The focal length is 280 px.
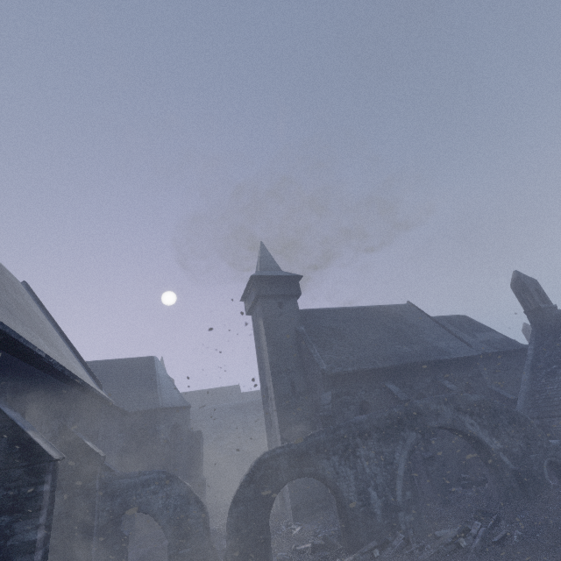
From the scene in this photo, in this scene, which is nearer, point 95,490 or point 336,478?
point 95,490

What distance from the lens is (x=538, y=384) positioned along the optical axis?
18.5 meters

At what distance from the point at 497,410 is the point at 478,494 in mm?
4657

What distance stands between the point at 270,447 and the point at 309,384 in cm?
509

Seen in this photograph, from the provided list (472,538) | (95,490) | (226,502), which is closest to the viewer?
(95,490)

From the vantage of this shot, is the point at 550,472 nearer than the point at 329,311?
Yes

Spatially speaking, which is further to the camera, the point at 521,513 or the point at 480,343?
the point at 480,343

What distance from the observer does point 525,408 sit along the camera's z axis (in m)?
17.9

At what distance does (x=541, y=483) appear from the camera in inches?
501

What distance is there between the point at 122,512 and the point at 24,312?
26.3 ft

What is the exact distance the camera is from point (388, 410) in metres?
13.1

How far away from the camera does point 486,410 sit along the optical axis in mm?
13859

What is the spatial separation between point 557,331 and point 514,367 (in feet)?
13.9

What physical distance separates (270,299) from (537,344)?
790 inches

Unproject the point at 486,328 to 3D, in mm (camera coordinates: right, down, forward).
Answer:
(19271, 4479, 26297)

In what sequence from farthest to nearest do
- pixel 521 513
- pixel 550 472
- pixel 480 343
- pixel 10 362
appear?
1. pixel 480 343
2. pixel 550 472
3. pixel 521 513
4. pixel 10 362

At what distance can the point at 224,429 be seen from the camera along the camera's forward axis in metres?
36.6

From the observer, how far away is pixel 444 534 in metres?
10.1

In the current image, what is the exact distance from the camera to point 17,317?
808 centimetres

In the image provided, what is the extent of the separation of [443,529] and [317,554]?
16.1 feet

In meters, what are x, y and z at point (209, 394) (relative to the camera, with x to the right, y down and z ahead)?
(-13.12, 21.27, 52.16)

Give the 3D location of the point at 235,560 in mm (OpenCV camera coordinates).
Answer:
(-1516, 9407, 9422)

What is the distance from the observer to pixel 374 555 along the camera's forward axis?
9.62m
